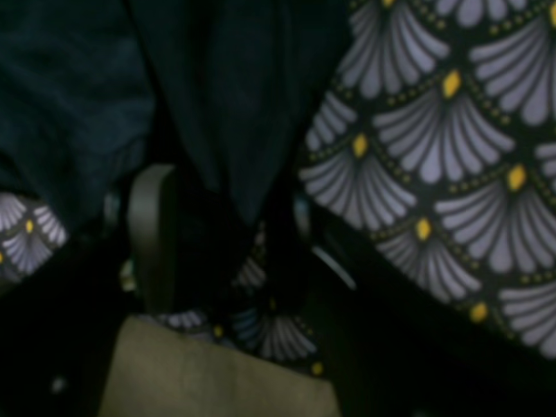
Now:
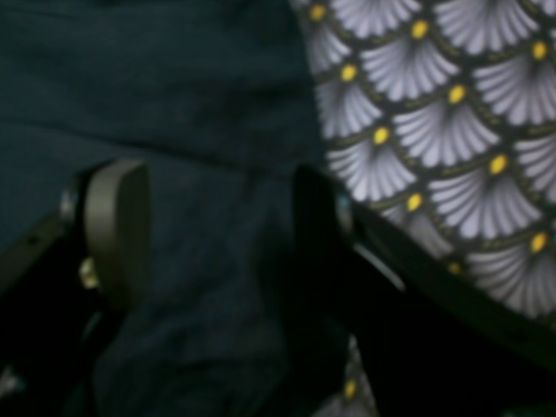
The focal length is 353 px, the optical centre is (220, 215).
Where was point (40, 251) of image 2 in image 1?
on the gripper
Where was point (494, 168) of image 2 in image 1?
moved
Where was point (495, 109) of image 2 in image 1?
moved
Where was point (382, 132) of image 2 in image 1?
moved
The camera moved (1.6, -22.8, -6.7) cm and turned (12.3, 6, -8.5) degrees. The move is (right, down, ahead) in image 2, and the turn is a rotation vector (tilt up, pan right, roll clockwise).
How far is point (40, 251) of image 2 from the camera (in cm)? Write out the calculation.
Same point in image 1: it moves with the camera, so can't triangulate
Estimated depth ≈ 7.5 cm
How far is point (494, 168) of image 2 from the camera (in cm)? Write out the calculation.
Same point in image 1: it moved, so can't triangulate
Estimated depth ≈ 12.5 cm
